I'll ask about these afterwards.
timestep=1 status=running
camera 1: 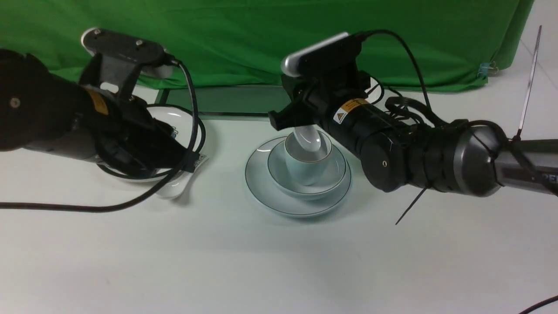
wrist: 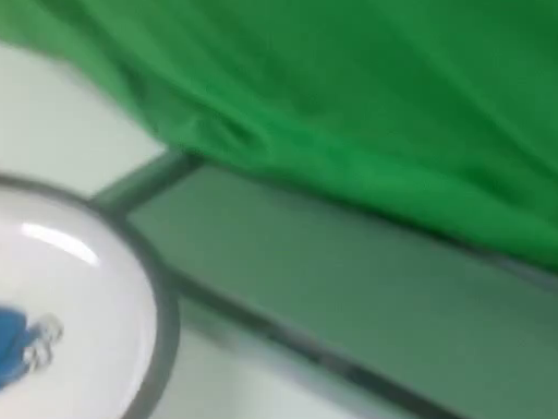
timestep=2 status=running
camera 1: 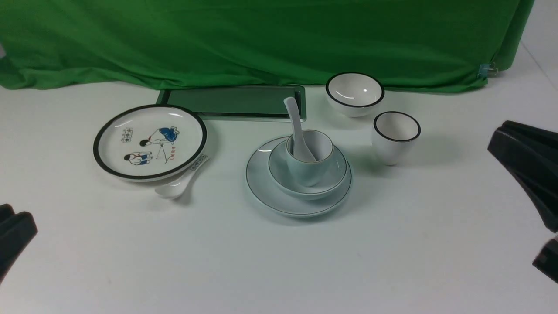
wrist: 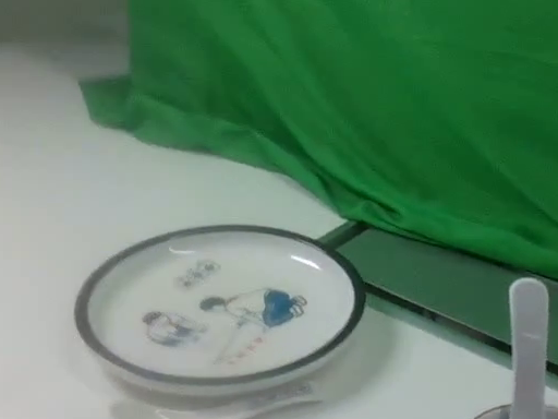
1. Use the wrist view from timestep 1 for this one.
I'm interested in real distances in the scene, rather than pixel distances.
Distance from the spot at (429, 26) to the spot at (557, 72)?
approx. 58 mm
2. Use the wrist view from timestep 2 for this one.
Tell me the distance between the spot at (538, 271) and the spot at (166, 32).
approx. 431 mm
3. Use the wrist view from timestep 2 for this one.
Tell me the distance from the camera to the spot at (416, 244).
approx. 769 mm
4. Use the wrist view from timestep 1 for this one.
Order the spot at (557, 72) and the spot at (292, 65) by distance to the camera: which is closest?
the spot at (557, 72)
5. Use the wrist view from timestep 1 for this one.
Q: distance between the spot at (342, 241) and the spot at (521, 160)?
approx. 83 mm
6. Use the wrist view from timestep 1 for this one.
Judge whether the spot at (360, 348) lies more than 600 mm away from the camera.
nope
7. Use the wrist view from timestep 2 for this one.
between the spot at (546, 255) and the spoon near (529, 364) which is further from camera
the spot at (546, 255)
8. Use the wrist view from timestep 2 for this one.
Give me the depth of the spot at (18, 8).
approx. 1396 mm
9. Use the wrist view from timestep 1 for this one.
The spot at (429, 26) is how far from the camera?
approx. 404 mm
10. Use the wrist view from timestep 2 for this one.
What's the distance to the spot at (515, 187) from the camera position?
approx. 734 mm
